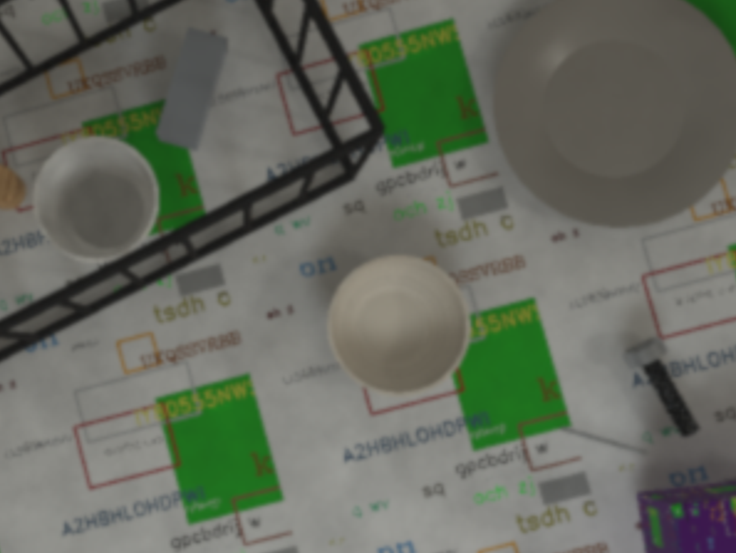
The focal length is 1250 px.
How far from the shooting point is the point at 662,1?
0.992 meters

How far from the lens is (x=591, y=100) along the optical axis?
99.4 cm

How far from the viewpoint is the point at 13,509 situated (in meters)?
0.935

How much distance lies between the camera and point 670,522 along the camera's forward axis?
91.3cm

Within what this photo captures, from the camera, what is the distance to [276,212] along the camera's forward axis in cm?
95.9

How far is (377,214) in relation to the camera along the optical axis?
3.204ft

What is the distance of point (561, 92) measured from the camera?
0.992 meters

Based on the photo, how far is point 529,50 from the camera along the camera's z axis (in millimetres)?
982

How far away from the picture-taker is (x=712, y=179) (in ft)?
3.234

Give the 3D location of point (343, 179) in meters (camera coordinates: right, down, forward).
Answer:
(-0.020, -0.073, 0.966)
